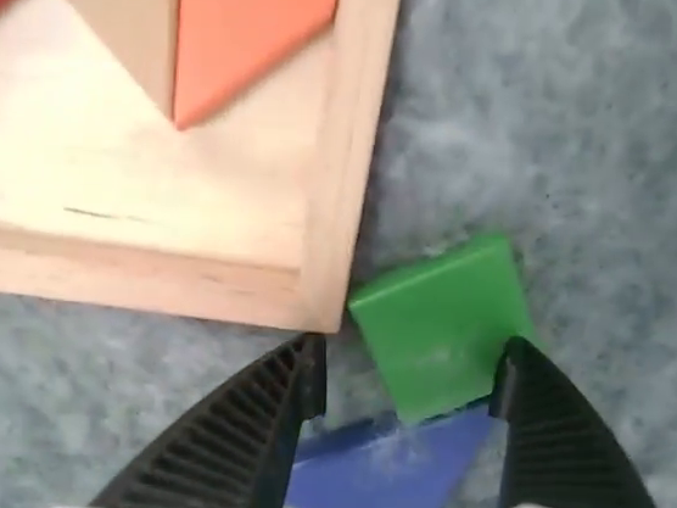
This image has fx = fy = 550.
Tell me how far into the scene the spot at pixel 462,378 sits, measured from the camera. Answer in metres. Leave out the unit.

0.123

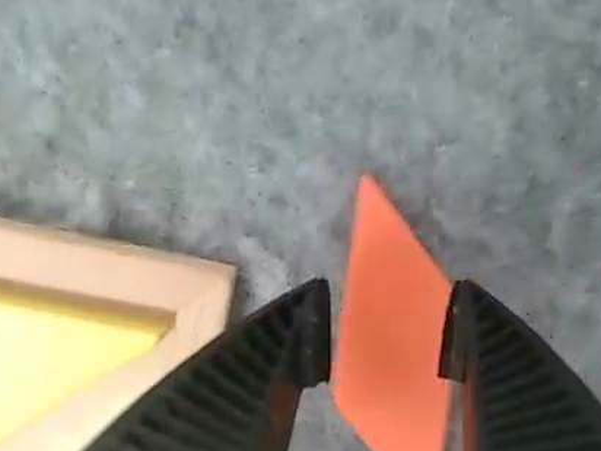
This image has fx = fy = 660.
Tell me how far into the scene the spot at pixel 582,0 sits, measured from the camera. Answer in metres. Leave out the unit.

0.140

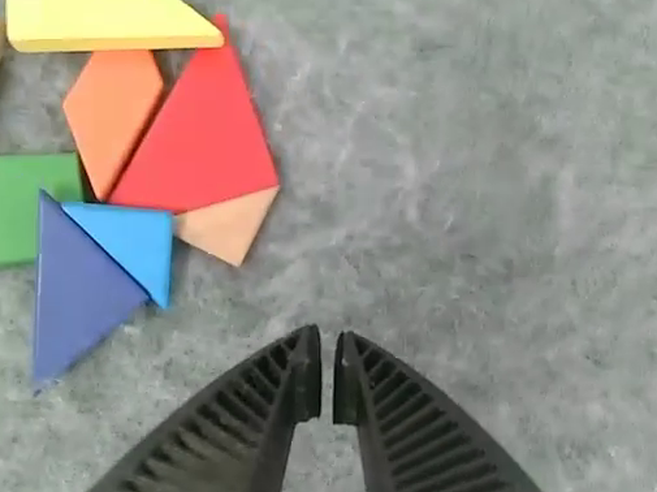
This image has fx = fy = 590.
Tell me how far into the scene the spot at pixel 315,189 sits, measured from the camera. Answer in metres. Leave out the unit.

0.231

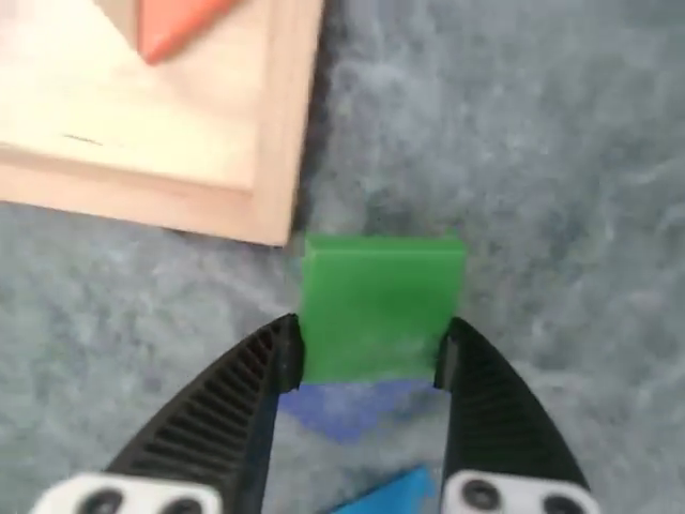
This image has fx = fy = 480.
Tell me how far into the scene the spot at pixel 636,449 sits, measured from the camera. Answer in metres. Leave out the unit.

0.167

